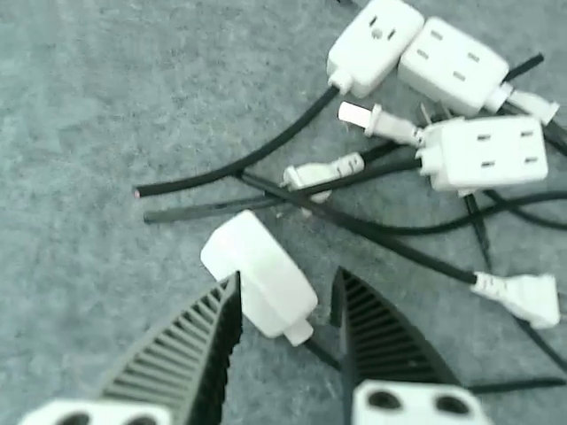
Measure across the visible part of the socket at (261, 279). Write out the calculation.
Actual size ≈ 5.9 cm
Edge pixels: (219, 227), (309, 337)
Apparent size = sqrt((309 - 219)^2 + (337 - 227)^2) = 142 px
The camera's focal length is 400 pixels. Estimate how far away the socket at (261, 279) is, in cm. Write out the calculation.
Distance from the camera = focal length * actual size / apparent size = 400 * 5.9 / 142 = 16.6 cm
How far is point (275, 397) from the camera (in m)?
0.173
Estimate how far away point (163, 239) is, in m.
0.188
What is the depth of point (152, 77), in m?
0.213
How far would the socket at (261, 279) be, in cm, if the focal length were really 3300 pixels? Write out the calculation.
Distance from the camera = focal length * actual size / apparent size = 3300 * 5.9 / 142 = 137.1 cm
